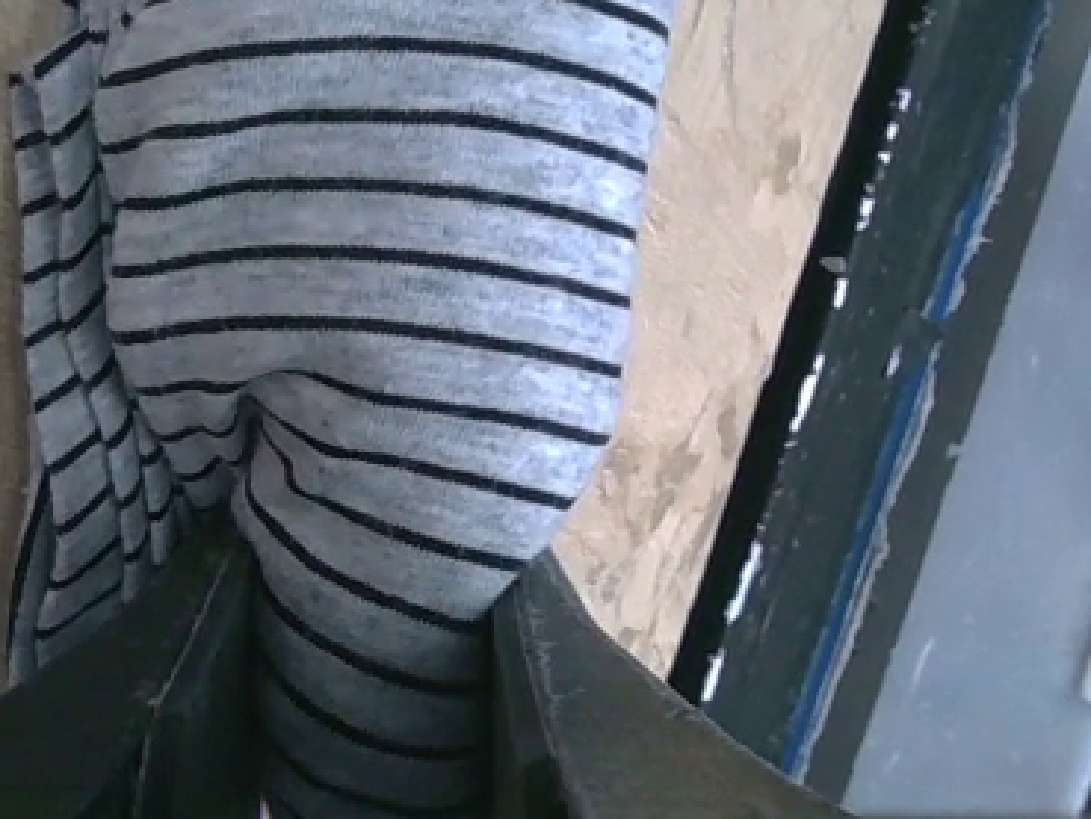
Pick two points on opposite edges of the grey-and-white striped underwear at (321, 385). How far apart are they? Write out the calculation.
Real span: about 6.1 cm
Edges: (23, 343), (609, 426)
Apparent span = sqrt((609 - 23)^2 + (426 - 343)^2) = 592 px
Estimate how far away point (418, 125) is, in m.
0.111
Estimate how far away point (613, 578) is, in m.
0.250
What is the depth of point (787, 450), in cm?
29.3
